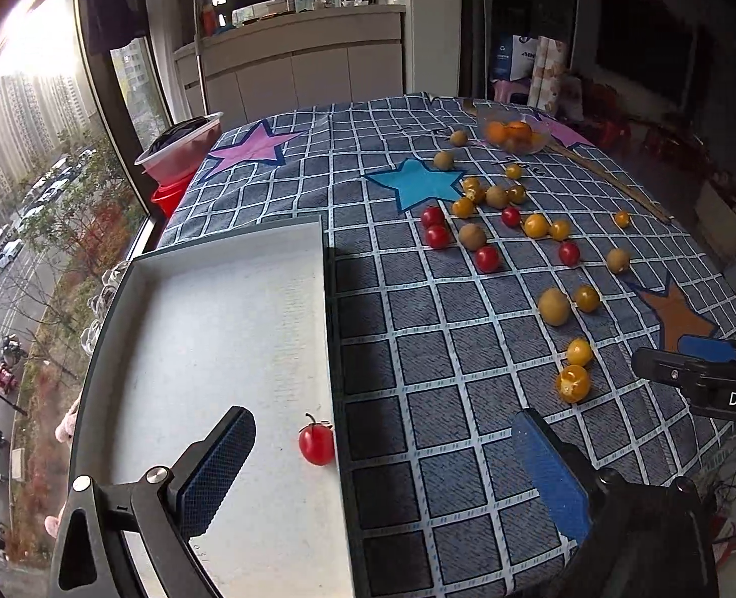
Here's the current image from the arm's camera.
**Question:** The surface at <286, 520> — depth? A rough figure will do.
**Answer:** 14 centimetres.

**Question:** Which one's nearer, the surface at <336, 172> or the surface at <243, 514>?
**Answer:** The surface at <243, 514>.

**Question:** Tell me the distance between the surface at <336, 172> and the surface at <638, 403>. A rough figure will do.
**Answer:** 41 centimetres.

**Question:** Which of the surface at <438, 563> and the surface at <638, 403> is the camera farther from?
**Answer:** The surface at <638, 403>.

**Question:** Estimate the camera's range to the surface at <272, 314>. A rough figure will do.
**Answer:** 23 centimetres.

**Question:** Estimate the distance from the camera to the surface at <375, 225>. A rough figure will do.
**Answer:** 30 centimetres.

